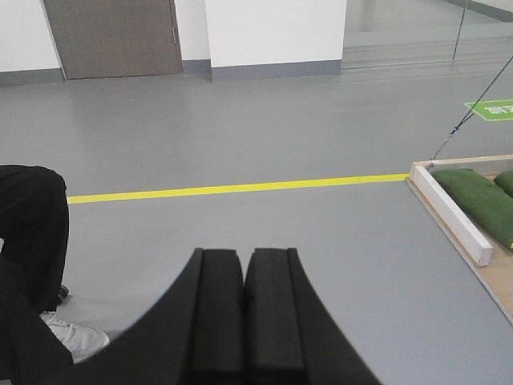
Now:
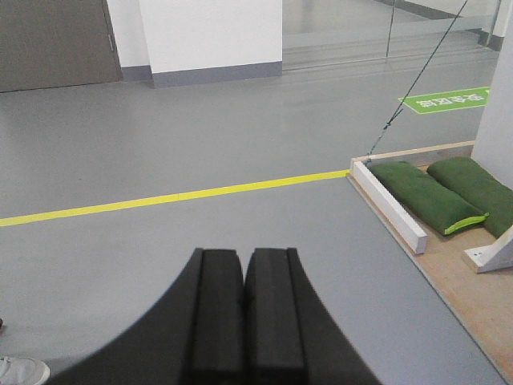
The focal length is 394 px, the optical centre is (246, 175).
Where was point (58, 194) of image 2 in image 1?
[121, 178]
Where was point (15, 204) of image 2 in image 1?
[81, 184]
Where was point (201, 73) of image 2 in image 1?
[259, 69]
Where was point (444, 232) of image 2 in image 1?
[510, 245]
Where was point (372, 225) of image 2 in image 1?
[431, 232]
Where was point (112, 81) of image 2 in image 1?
[173, 73]
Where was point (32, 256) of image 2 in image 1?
[95, 233]
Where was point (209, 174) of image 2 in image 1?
[263, 168]
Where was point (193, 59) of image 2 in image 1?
[252, 55]
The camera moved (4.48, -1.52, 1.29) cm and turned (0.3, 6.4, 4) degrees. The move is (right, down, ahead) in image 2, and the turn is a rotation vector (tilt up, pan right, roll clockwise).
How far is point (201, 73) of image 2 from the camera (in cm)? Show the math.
Same point in image 1: (259, 69)
Lens distortion: small
Corrected for the turn = (259, 69) rotated by (-0.3, -6.4, -4) degrees = (208, 72)
Parallax in x = 208 − 201 = 7 px, too small to triangulate
Estimated depth ≈ 287.1 cm
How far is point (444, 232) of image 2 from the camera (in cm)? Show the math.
Same point in image 1: (510, 245)
Lens distortion: small
Corrected for the turn = (510, 245) rotated by (-0.3, -6.4, -4) degrees = (455, 227)
Parallax in x = 455 − 444 = 11 px
Pixels from centre = 455 − 246 = 209 px
Depth = (focal length × move right − pixels from centre × move ahead) / parallax = (394 × 4.48 − 209 × 1.29) / 11 = (1765.12 − 269.61) / 11 = 1495.51 / 11 = 136.0 cm
